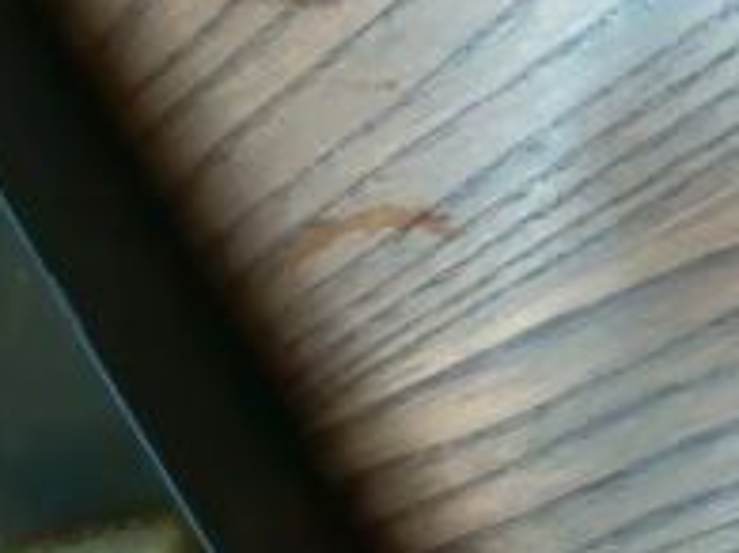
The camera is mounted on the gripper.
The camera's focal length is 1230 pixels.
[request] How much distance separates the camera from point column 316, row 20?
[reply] 204 millimeters.
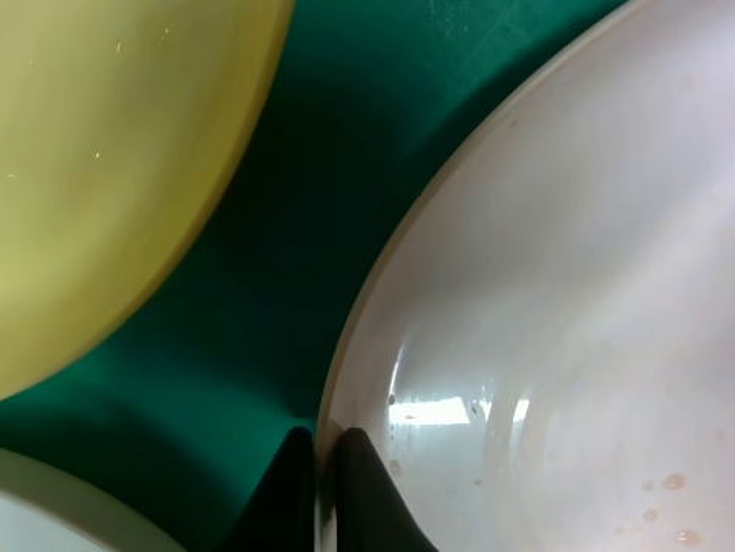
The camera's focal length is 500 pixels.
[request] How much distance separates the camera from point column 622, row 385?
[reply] 108 millimeters.
